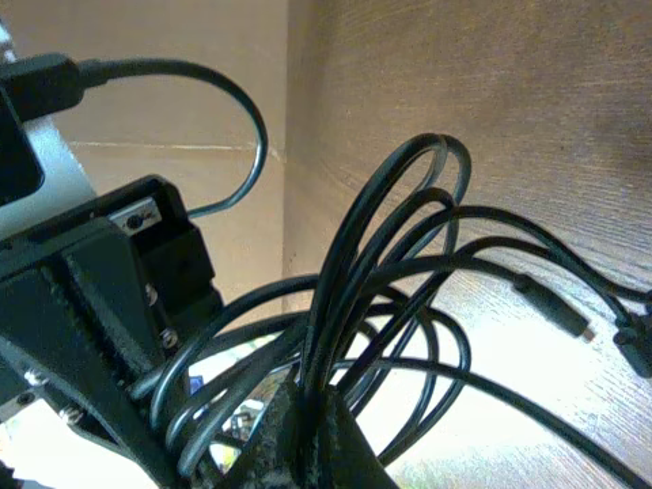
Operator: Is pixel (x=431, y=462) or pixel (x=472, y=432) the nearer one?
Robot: Pixel (x=472, y=432)
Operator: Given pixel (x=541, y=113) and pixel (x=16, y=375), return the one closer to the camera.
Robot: Pixel (x=16, y=375)
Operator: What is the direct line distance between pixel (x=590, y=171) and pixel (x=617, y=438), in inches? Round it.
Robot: Approximately 5 in
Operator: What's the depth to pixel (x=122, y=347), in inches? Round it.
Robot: Approximately 5 in
